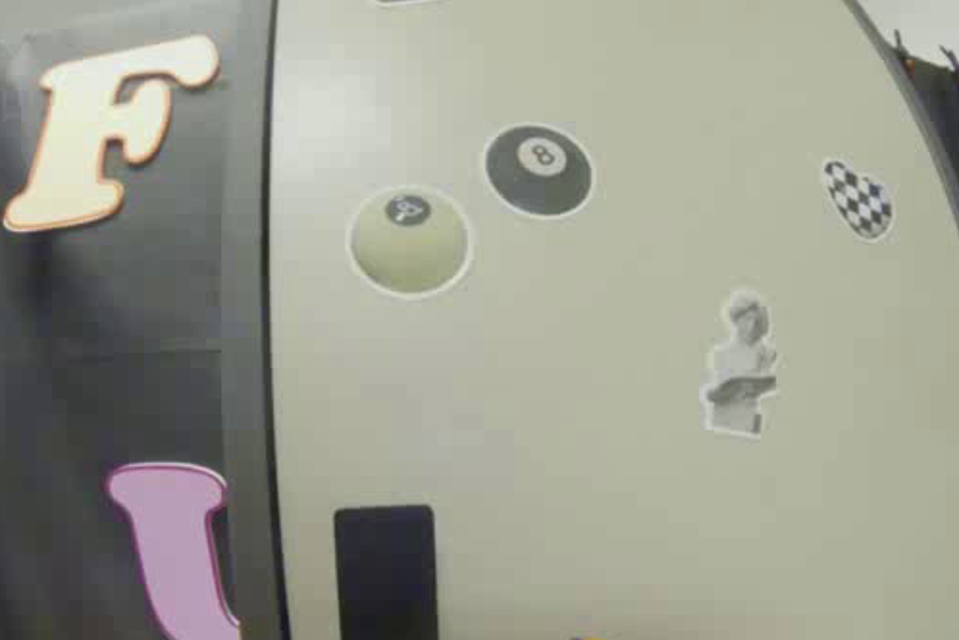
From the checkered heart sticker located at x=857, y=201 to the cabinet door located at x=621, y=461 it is 0.159 m.
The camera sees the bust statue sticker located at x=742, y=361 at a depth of 0.179 m.
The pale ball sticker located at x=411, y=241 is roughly 0.035 m across.
